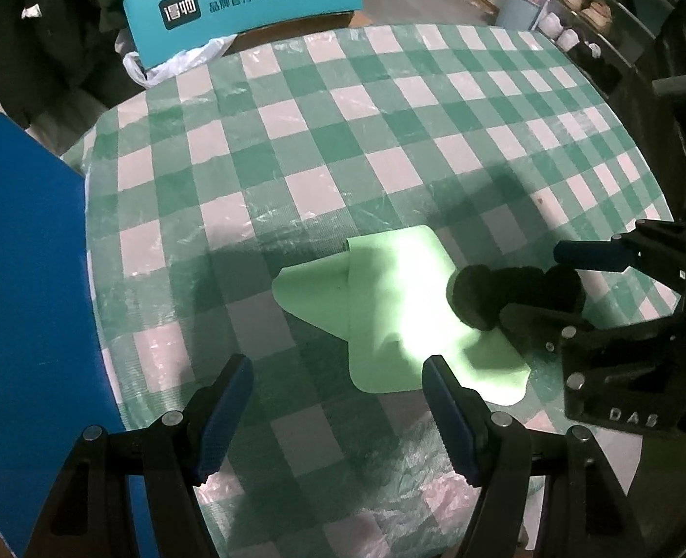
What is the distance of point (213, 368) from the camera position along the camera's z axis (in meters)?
0.149

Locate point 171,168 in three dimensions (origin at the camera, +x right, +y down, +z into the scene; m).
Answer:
(-0.121, -0.079, 0.177)

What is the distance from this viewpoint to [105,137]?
0.171m

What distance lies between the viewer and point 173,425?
0.066 meters

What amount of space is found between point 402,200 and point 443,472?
17.4 centimetres

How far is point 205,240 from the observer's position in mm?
169

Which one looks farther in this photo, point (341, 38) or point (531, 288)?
point (341, 38)

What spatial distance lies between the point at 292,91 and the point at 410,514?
30.4 cm

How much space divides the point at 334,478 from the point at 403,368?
2.93 inches

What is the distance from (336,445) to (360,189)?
0.520 feet

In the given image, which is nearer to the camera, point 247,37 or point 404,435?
point 404,435

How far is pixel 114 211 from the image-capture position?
15.9 cm

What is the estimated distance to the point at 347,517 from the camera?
0.127 meters

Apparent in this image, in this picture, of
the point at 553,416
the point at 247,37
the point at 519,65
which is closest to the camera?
the point at 553,416

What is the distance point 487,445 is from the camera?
6.6 cm

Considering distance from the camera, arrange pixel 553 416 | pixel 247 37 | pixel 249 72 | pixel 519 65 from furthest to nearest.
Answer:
pixel 247 37 → pixel 519 65 → pixel 249 72 → pixel 553 416

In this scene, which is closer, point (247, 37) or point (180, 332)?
point (180, 332)

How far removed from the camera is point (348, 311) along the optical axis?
16.8cm

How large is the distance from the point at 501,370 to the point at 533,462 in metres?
0.109

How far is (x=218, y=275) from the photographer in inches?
6.49

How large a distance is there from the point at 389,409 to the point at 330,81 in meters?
0.246

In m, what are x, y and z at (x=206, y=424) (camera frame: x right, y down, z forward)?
(-0.038, 0.041, 0.070)

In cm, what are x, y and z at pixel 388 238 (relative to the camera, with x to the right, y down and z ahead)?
(2.7, -2.4, 17.3)
